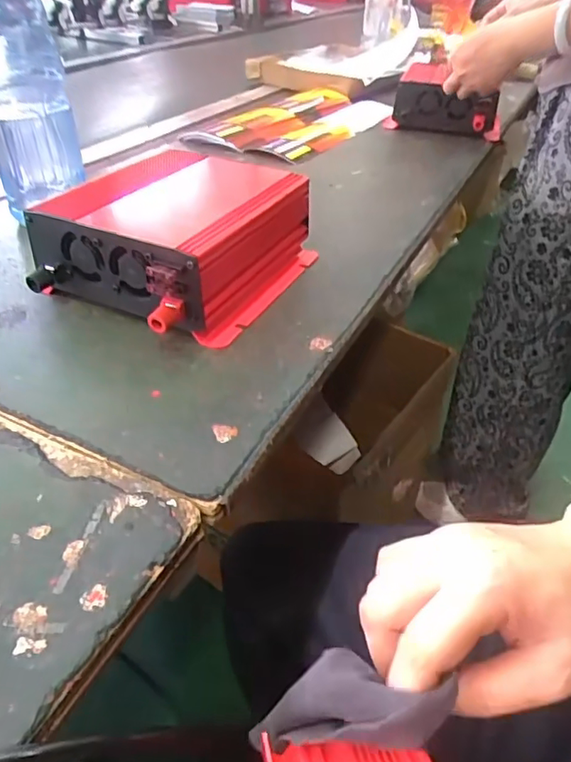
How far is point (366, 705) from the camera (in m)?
0.214
